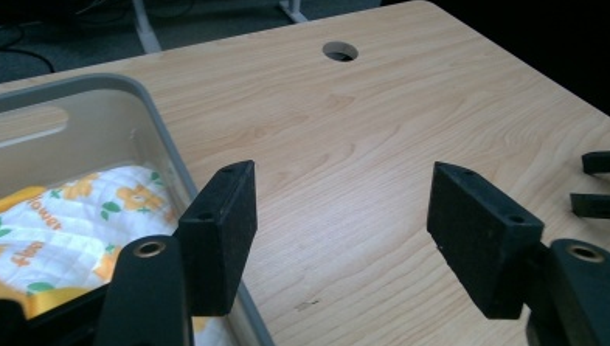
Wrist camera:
Question: How far is the flower-print packet at (65, 217) from me, looking through this camera in mm?
Answer: Roughly 229 mm.

Question: From the flower-print packet at (65, 217), how far is the grey bin at (160, 129) in mm?
Answer: Just about 91 mm.

Question: Range to the grey bin at (160, 129) in mm?
Answer: Close to 217 mm.

Question: Less than 40 mm between the lens and the point at (79, 311)? (Y/N)
Answer: N.

Question: What's the distance to the point at (129, 193) from the camera position in mm?
Answer: 238 mm from the camera.

Question: checking depth order, the point at (5, 28) or the point at (298, 185) nearer the camera?
Answer: I'd say the point at (298, 185).

Question: What's the camera depth reading for the point at (542, 163) in mm?
Answer: Depth: 361 mm.

